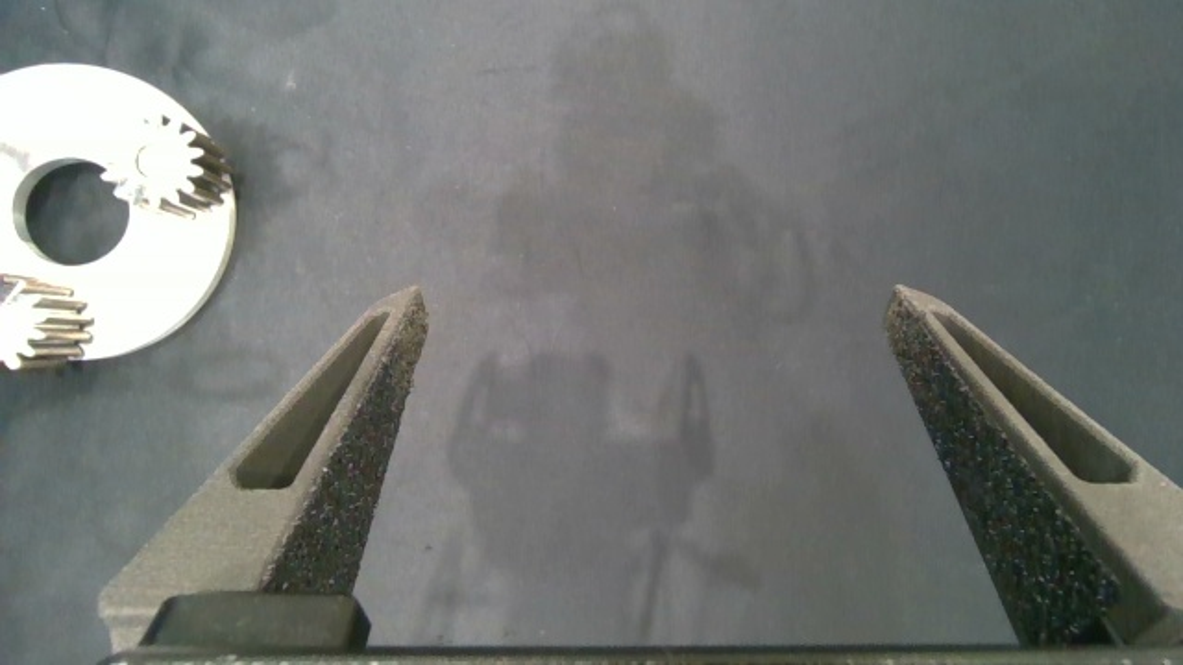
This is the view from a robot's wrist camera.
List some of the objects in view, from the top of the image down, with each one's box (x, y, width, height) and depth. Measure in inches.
- metal ring plate: [0, 65, 237, 295]; 11.0 in
- small metal gear: [102, 116, 131, 102]; 10.7 in
- small metal gear: [0, 275, 92, 94]; 10.1 in

